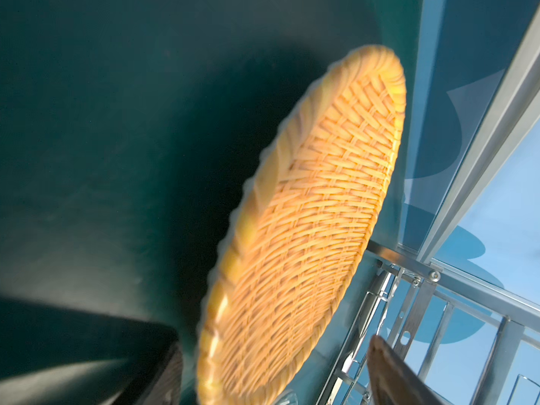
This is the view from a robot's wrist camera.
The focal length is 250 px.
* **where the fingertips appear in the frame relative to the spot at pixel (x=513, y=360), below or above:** above
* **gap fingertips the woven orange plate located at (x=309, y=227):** 5.2 cm
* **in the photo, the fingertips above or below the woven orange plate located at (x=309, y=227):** below
